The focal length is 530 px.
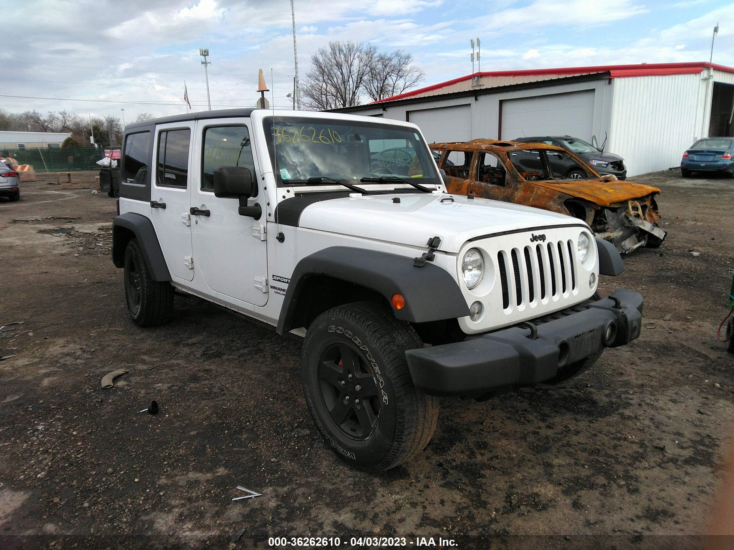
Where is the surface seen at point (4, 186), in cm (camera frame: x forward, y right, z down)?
(1652, -1134, -276)

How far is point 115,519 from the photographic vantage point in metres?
2.43

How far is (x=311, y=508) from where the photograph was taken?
2.50 m

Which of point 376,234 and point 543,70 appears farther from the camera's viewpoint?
point 543,70

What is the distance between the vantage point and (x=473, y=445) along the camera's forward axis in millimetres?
3053

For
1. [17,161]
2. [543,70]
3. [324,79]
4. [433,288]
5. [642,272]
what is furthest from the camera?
[324,79]

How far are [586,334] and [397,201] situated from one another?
130cm

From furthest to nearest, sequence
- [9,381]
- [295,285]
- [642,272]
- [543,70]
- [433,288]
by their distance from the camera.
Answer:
[543,70] > [642,272] > [9,381] > [295,285] > [433,288]

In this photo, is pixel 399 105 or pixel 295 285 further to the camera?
pixel 399 105

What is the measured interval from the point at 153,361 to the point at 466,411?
255 cm

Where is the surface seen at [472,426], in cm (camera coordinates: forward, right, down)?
(327, 65, 94)

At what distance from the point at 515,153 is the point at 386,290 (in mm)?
6608

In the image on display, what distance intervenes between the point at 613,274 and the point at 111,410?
11.0 feet

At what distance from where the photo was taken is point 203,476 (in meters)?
2.76

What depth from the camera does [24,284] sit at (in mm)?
6945

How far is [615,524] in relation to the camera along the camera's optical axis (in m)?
2.38

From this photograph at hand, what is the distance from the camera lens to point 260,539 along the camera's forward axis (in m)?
2.31

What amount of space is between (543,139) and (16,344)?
13407mm

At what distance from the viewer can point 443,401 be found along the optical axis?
11.6ft

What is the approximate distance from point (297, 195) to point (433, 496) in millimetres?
1888

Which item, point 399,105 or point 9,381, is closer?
point 9,381

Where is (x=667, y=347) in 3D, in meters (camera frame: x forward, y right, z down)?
(4.46, 2.54, 0.62)

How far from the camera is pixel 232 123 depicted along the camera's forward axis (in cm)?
362
